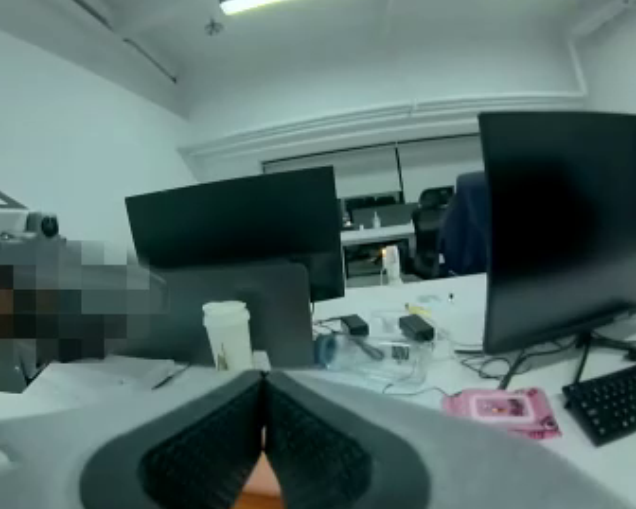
**What distance is the spot at pixel column 184, row 140 from the camera at, in metres?**
3.33 m

**Which is nearer to us in this shot, the spot at pixel column 334, row 150 or the spot at pixel column 93, row 224?**
The spot at pixel column 93, row 224

**how far away is the spot at pixel column 247, row 23 from the camera in this shot
Measure in metres.**
2.67 m

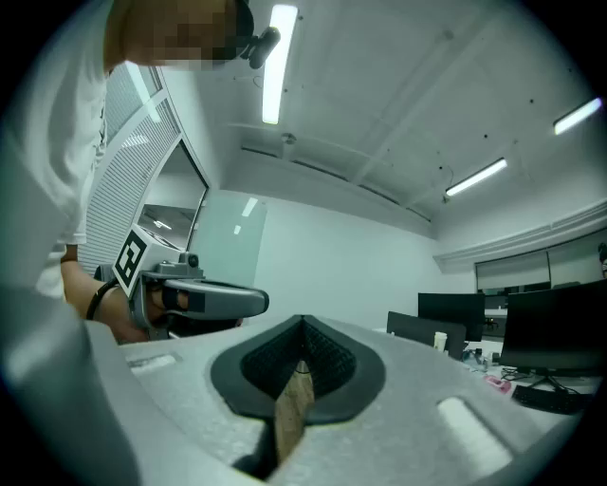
**What distance is the spot at pixel column 332, row 119 from the camera at, in metres?**
1.87 m

**Which is nearer to us in this shot, the spot at pixel column 303, row 188 or the spot at pixel column 285, row 210?**
The spot at pixel column 285, row 210

**how far away is the spot at pixel column 257, row 140 from the camera in this shot
Measure in metres.**
2.53 m

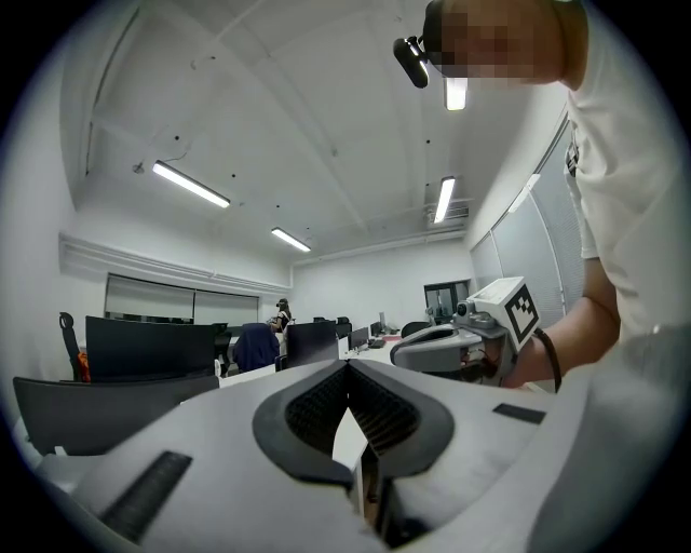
**What distance is the spot at pixel column 236, row 257 from the camera at, in metres?**
3.59 m

**Which is nearer to us in this shot, the spot at pixel column 327, row 300 or the spot at pixel column 407, row 271?**
The spot at pixel column 407, row 271

**how far away is the spot at pixel column 362, row 244 from the camera in this shot
Measure in metres.**
4.49 m

